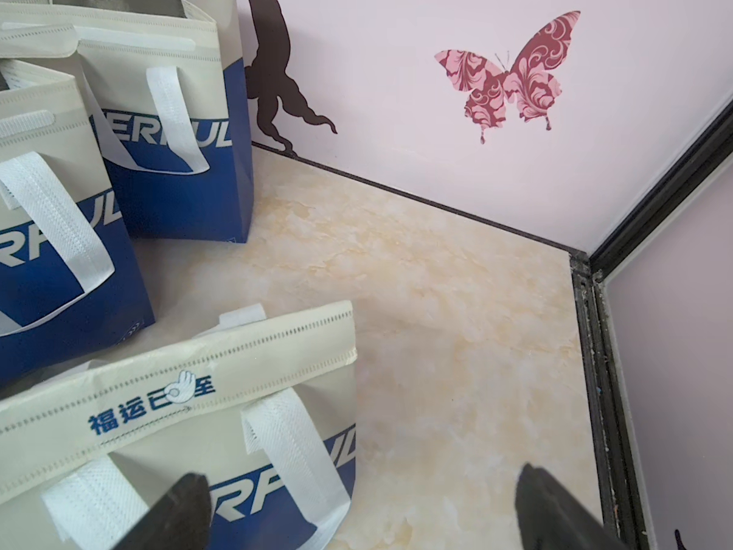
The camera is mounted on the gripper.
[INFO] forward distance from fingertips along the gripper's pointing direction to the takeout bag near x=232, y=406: 9 cm
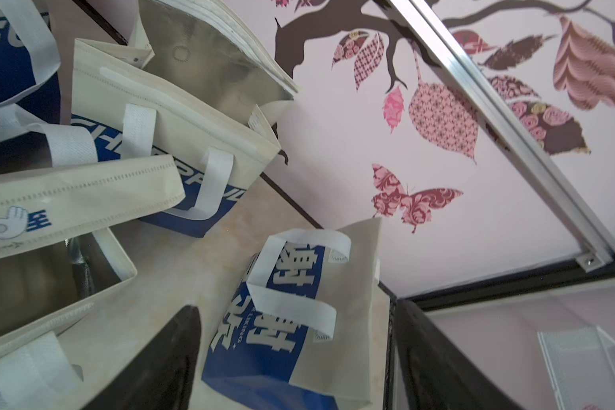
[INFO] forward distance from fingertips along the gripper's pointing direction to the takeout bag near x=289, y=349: 11 cm
